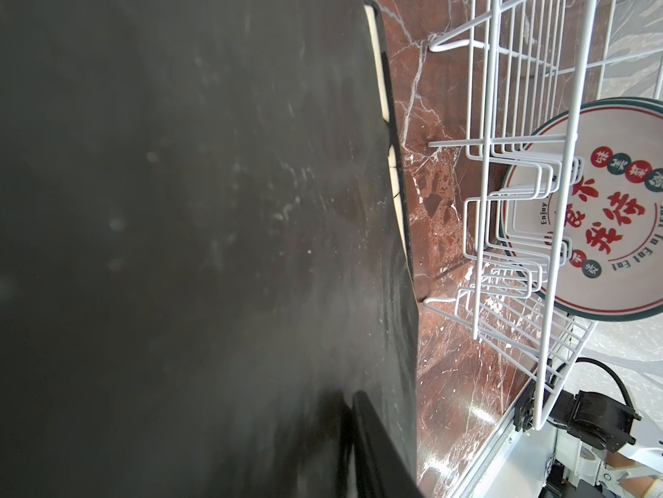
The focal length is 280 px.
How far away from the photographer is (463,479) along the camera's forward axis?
18.86 inches

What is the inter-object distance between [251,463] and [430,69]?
29.2 centimetres

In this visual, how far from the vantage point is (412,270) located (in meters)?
0.28

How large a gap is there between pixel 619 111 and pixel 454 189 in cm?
14.5

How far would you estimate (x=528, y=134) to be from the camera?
41.4 centimetres

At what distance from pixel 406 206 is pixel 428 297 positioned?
107mm

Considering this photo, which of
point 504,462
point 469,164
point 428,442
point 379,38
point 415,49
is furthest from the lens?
point 504,462

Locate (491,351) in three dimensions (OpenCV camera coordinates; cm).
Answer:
(25.9, 15.6, 46.5)

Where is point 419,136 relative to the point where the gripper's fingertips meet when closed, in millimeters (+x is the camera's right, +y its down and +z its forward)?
(84, -146, 163)

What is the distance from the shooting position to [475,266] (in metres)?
0.37

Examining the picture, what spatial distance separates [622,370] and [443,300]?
0.84m

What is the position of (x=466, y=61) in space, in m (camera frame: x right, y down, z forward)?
(0.136, -0.177, 0.286)

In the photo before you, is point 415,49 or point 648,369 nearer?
point 415,49

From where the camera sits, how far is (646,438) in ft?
1.72

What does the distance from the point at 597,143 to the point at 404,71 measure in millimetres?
212

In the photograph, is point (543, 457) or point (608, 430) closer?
point (608, 430)

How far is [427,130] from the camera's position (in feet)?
0.87

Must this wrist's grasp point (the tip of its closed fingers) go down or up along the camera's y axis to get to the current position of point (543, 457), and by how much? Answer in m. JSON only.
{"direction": "down", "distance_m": 0.540}

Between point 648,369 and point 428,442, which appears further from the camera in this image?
point 648,369

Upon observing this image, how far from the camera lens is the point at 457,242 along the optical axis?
33.6 centimetres

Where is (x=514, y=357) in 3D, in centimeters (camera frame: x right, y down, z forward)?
(35.0, 19.3, 54.8)

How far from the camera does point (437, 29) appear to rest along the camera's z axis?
9.85 inches

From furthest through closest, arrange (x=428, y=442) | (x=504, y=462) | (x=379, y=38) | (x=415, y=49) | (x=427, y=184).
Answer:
(x=504, y=462), (x=428, y=442), (x=427, y=184), (x=415, y=49), (x=379, y=38)

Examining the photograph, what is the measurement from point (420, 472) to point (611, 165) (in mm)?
391

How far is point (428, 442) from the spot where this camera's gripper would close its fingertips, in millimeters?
360

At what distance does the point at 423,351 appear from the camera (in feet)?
1.07
